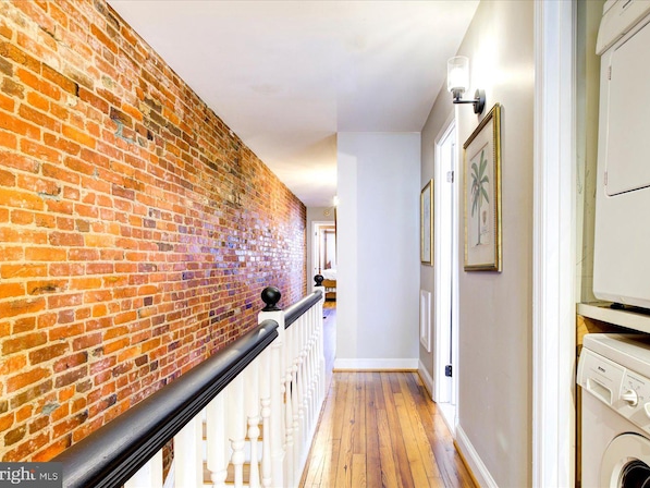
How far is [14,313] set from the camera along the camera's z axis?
1.33 metres

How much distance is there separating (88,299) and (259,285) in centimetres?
307

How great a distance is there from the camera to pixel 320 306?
2974mm

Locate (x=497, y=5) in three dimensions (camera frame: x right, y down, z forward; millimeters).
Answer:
(751, -1038, 1635)

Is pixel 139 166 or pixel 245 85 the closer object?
pixel 139 166

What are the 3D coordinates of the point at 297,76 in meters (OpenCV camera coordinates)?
(-0.18, -1.14, 2.58)

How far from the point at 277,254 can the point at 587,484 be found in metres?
5.12

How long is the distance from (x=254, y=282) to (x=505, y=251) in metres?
3.36

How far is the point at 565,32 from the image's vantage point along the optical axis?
1181 mm

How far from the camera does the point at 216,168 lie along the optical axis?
3.28 meters

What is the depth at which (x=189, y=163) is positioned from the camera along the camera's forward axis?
2.73 m

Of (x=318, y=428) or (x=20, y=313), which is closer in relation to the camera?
(x=20, y=313)

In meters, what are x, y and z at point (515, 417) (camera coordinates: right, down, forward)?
(0.72, 0.66, 1.42)

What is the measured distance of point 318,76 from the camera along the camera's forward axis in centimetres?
258

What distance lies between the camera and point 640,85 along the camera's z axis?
89 cm

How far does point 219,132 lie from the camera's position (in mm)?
3341

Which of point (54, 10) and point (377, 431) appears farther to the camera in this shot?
point (377, 431)

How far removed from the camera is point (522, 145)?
140 centimetres

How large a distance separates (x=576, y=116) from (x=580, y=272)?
19.3 inches

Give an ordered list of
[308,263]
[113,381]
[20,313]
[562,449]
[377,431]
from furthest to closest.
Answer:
[308,263], [377,431], [113,381], [20,313], [562,449]

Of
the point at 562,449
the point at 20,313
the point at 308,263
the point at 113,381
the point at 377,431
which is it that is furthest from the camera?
the point at 308,263

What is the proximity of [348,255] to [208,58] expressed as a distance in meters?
2.14

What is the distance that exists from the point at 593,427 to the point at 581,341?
0.25 m
